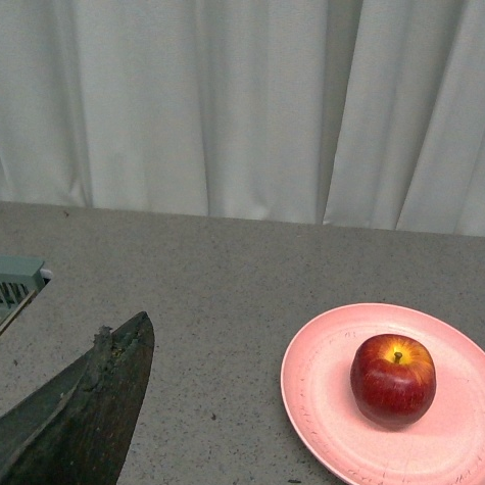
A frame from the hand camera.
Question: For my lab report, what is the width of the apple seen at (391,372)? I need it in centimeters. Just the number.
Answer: 7.4

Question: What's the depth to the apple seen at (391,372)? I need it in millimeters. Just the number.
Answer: 354

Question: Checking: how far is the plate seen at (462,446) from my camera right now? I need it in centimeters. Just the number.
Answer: 37.1

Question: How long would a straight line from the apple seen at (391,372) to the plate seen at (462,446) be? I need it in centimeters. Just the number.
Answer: 10.3

